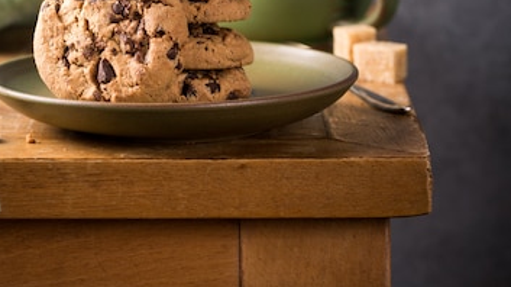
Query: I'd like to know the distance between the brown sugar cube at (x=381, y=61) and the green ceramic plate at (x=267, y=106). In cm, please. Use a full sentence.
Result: The actual distance between the brown sugar cube at (x=381, y=61) and the green ceramic plate at (x=267, y=106) is close to 15.9 centimetres.
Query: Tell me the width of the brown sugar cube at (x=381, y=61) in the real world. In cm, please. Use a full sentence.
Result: The estimated width of the brown sugar cube at (x=381, y=61) is 2.0 centimetres.
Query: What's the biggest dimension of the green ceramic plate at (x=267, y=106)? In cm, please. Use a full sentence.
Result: The maximum extent of the green ceramic plate at (x=267, y=106) is roughly 14.4 centimetres.
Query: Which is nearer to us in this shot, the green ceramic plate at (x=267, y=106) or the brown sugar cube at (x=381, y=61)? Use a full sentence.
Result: In the comparison between the green ceramic plate at (x=267, y=106) and the brown sugar cube at (x=381, y=61), the closer to the camera is the green ceramic plate.
